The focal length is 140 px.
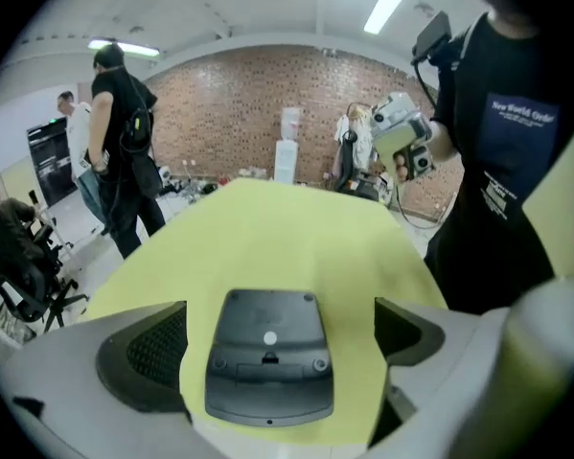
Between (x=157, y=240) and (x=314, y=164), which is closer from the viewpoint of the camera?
(x=157, y=240)

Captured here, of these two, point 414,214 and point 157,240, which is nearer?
point 157,240

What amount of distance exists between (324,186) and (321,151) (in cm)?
57.7

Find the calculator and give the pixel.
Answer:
(268, 352)

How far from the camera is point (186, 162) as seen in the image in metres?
2.50

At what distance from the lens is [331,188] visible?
7.390ft

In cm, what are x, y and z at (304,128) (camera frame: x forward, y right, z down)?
(199.6, 27.7, -156.9)

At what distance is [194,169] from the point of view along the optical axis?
2.57 m

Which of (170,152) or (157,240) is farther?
(170,152)

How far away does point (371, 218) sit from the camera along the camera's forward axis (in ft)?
1.30

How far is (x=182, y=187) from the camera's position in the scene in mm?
2109

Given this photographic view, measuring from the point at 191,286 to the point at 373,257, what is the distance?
1.075ft

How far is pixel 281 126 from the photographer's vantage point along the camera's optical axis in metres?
1.84

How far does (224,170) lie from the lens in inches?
99.85

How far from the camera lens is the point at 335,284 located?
214 millimetres

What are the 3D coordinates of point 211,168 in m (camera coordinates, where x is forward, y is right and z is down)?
(2.538, -1.485, -1.217)

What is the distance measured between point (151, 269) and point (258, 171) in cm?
227.0

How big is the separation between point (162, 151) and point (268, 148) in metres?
2.49

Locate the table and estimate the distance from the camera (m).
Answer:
[290, 242], 0.281 m
